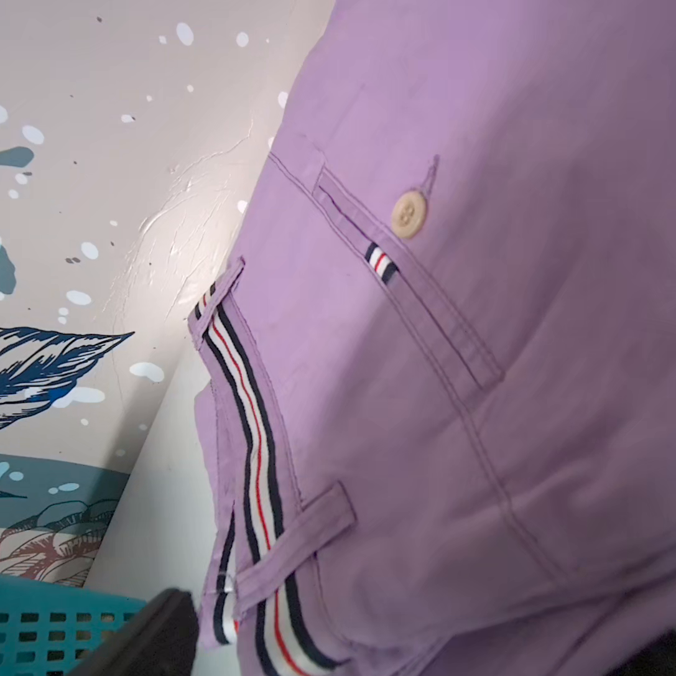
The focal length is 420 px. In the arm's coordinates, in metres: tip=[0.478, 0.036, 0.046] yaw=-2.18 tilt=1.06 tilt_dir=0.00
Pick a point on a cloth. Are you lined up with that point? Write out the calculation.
Cloth: at (448, 408)
Where the gripper would land if it went straight down: (426, 602)
Error right in the image ~ 0.009 m
Error up in the image ~ 0.044 m
Image right, in the arm's axes = (cos(yaw), sin(yaw)) = (cos(-2.18), sin(-2.18)) = (-0.572, -0.820)
Image up, in the arm's axes = (-sin(yaw), cos(yaw)) = (0.820, -0.572)
Move = error right * image right + error up * image up = 0.009 * (-0.572, -0.820) + 0.044 * (0.820, -0.572) = (0.031, -0.033) m
New position = tip + move = (0.478, 0.036) + (0.031, -0.033) = (0.509, 0.003) m
Length of the move = sqrt(0.031**2 + (-0.033)**2) = 0.045 m
Lined up (within 0.02 m)? 0.045 >= 0.02, so no
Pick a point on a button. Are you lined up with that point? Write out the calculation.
Button: at (410, 206)
Where the gripper would land if it went straight down: (426, 602)
Error right in the image ~ -0.004 m
Error up in the image ~ 0.113 m
Image right, in the arm's axes = (cos(yaw), sin(yaw)) = (cos(-2.18), sin(-2.18)) = (-0.572, -0.820)
Image up, in the arm's axes = (-sin(yaw), cos(yaw)) = (0.820, -0.572)
Move = error right * image right + error up * image up = -0.004 * (-0.572, -0.820) + 0.113 * (0.820, -0.572) = (0.095, -0.061) m
New position = tip + move = (0.478, 0.036) + (0.095, -0.061) = (0.573, -0.025) m
Length of the move = sqrt(0.095**2 + (-0.061)**2) = 0.113 m
Lined up (within 0.02 m)? 0.113 >= 0.02, so no
